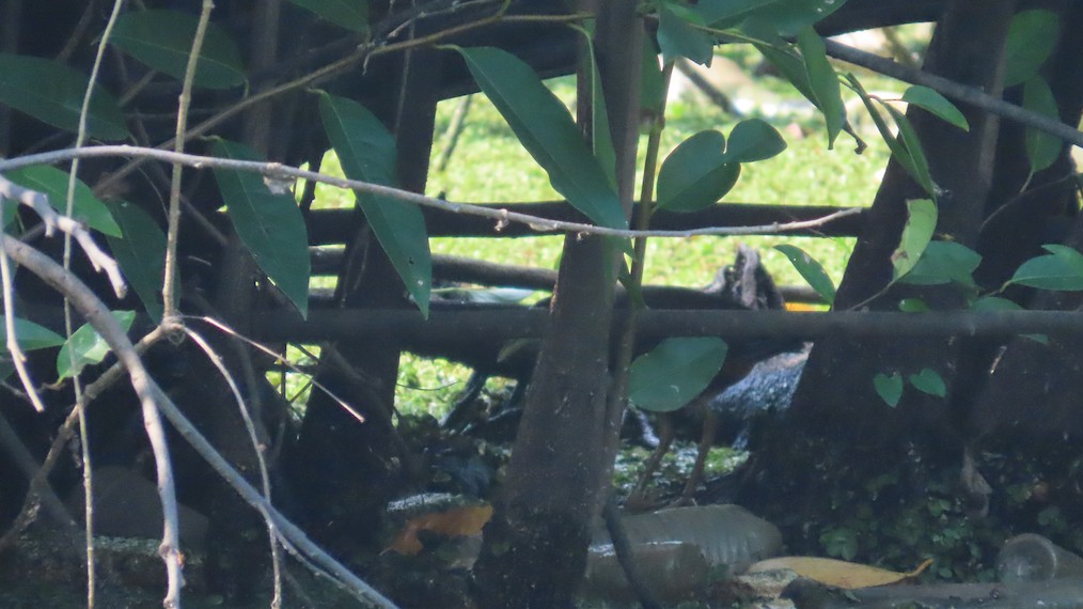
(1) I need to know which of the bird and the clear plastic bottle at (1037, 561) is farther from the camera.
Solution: The bird.
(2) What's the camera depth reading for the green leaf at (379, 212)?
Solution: Roughly 1.18 m.
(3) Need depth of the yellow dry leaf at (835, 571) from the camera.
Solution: Roughly 1.41 m.
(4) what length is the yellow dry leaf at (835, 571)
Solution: Roughly 0.12 m.
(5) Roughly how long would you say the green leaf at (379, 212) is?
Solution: Roughly 0.14 m.
